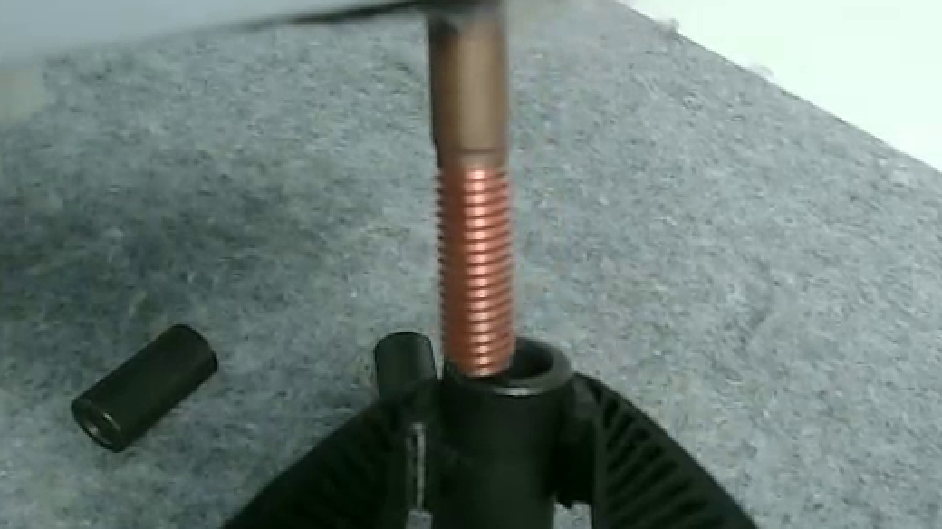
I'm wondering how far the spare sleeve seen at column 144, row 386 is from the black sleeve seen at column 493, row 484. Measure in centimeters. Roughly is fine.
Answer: Just about 14 cm.
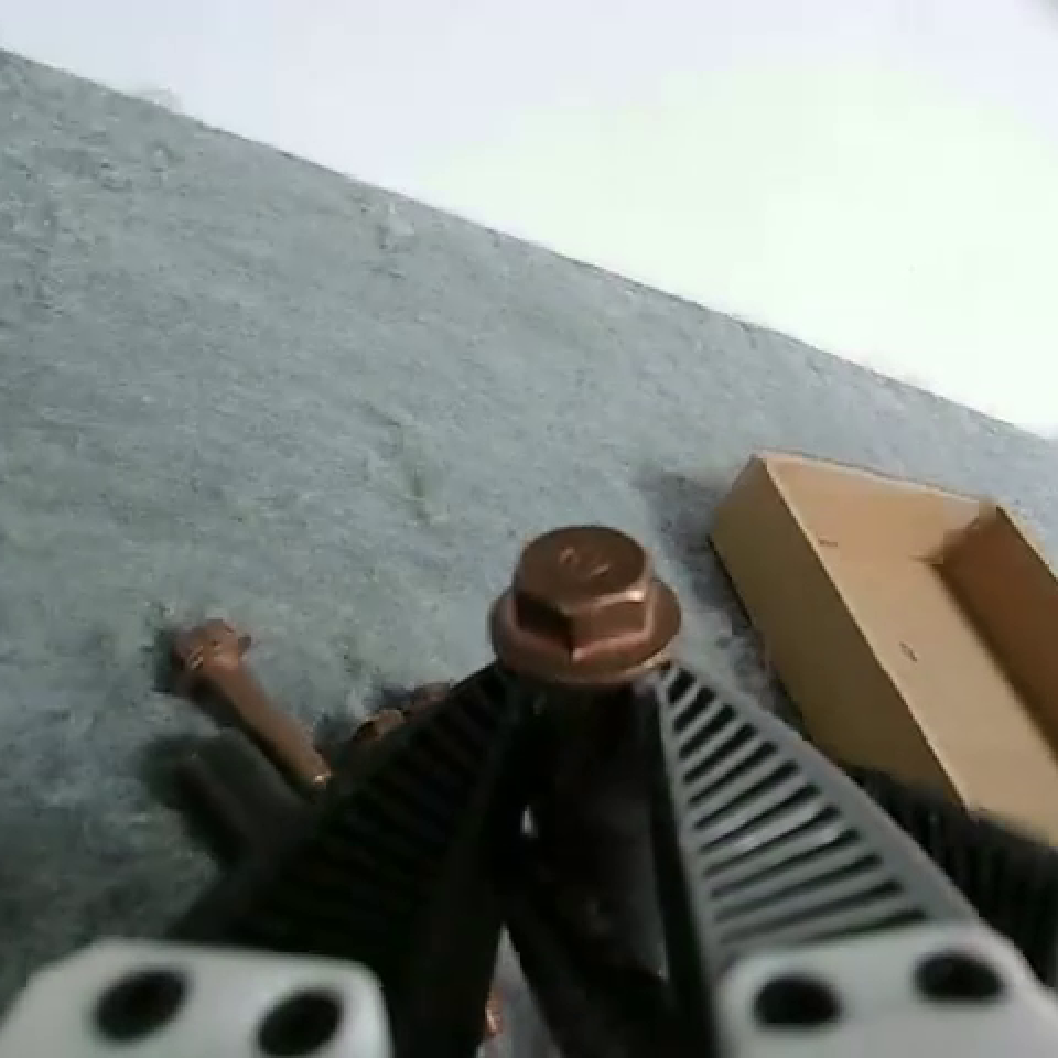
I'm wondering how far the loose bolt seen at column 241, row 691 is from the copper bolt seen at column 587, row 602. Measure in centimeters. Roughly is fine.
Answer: Just about 15 cm.
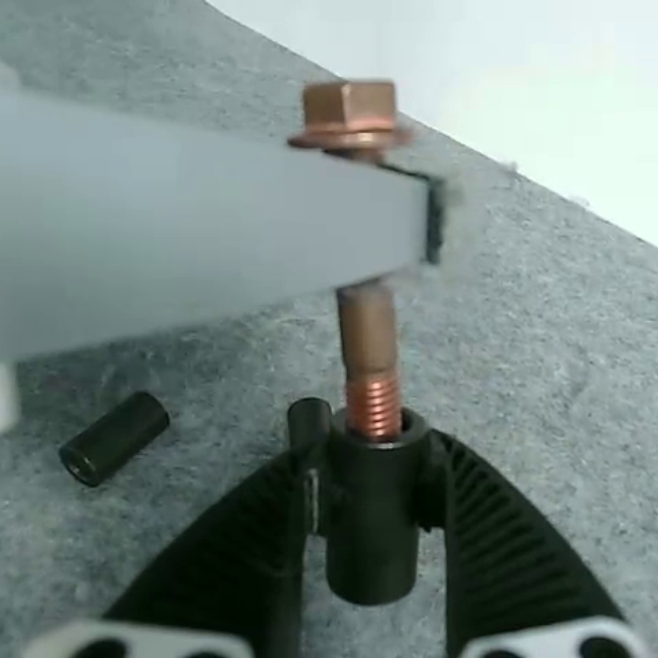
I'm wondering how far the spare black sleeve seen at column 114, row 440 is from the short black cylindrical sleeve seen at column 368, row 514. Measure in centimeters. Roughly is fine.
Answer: Just about 15 cm.
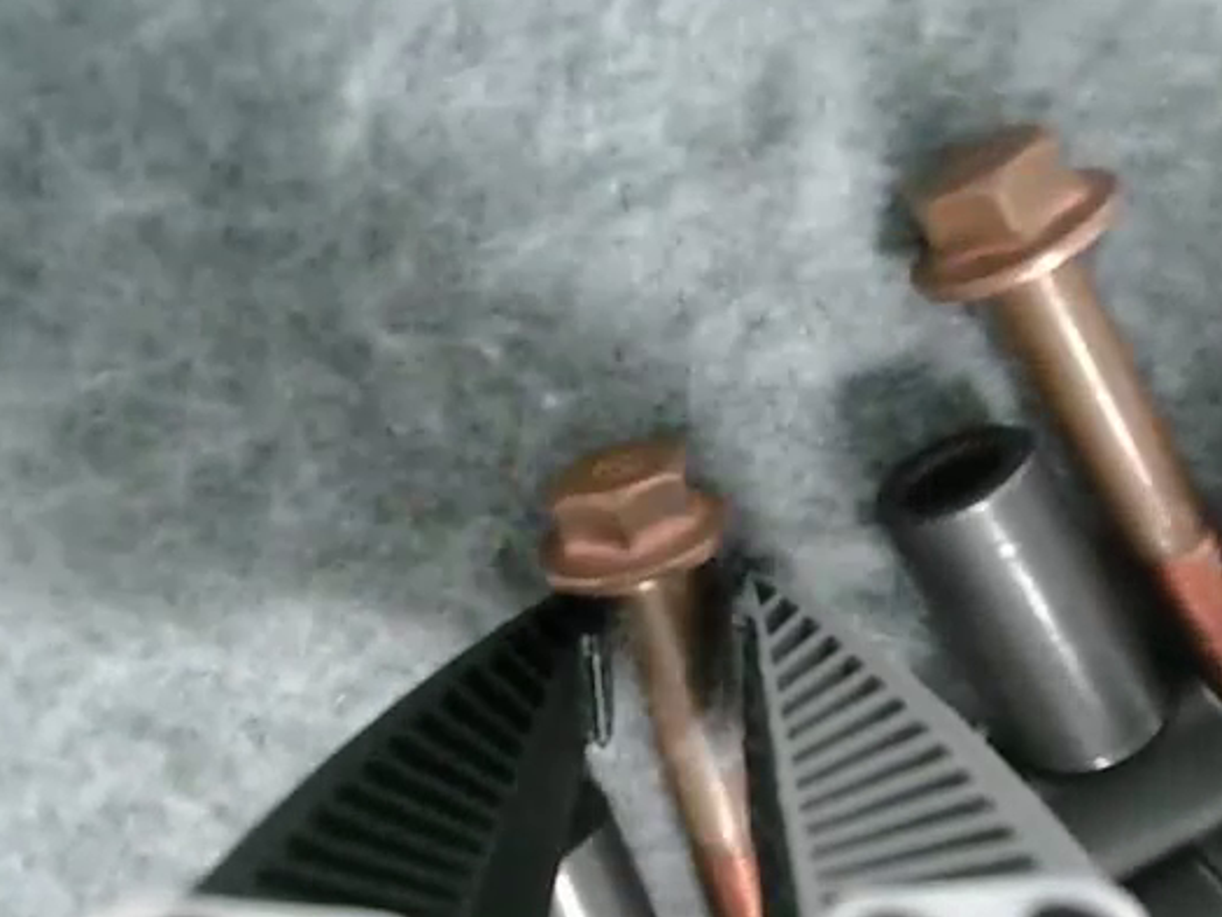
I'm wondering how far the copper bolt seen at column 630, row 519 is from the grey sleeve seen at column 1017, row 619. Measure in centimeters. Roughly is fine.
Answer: Just about 4 cm.
